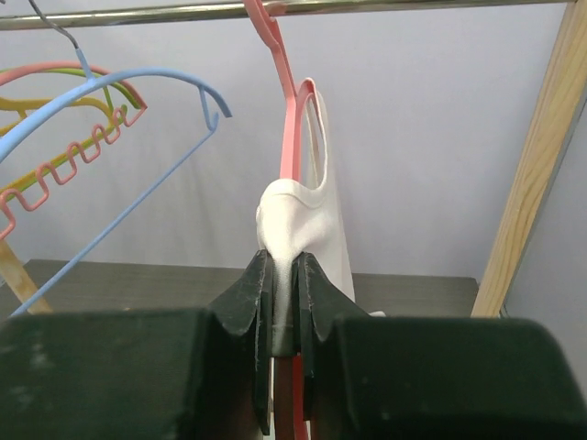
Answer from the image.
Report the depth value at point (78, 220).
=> 32.8 inches
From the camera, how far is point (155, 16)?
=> 9.9 inches
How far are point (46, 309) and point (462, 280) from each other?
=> 30.9 inches
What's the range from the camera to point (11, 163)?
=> 30.4 inches
